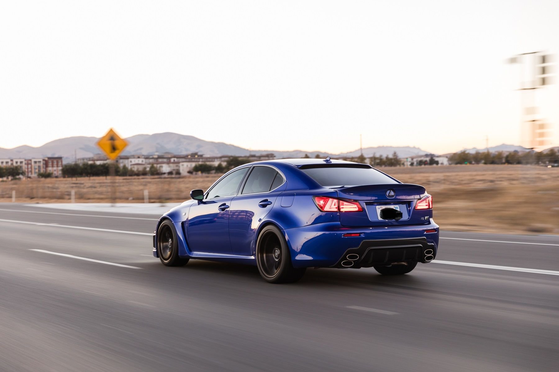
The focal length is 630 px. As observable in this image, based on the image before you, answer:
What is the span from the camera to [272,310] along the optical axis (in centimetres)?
623

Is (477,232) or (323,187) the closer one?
(323,187)

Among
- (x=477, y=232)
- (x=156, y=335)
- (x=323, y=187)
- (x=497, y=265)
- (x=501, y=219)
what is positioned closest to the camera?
(x=156, y=335)

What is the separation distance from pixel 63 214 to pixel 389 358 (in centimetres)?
2179

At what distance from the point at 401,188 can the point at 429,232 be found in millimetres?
639

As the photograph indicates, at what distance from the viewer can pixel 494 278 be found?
8.02m

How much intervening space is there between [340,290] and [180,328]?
2.33 metres

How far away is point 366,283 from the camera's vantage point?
25.5 ft

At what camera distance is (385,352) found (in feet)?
15.4

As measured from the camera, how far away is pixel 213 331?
214 inches

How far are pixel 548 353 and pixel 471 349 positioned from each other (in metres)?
0.53

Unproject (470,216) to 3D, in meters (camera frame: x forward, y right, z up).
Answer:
(18.73, 5.66, -0.92)

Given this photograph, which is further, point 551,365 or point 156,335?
point 156,335

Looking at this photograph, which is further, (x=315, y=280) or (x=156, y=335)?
(x=315, y=280)

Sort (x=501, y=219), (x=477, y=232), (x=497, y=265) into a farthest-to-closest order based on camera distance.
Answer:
1. (x=501, y=219)
2. (x=477, y=232)
3. (x=497, y=265)

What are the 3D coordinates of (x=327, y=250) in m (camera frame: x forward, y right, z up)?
(6.95, 0.52, -0.70)

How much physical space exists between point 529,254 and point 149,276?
6121 millimetres

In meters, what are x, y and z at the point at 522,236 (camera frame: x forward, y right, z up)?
(13.81, 5.30, -1.10)

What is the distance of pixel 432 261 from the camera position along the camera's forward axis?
979 centimetres

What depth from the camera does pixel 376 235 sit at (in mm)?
7000

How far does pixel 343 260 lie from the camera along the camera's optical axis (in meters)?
6.97

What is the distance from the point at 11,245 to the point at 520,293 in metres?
10.5

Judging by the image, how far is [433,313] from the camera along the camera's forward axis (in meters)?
6.02
